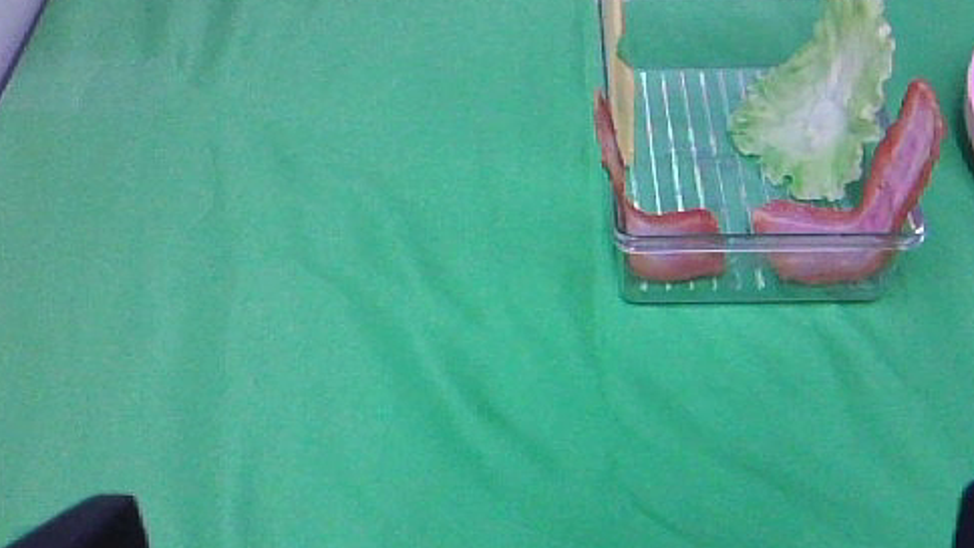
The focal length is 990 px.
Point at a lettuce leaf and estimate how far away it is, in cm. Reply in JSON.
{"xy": [805, 119], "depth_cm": 52.6}
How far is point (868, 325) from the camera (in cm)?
45.4
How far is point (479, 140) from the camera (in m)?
0.53
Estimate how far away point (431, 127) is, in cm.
53.8
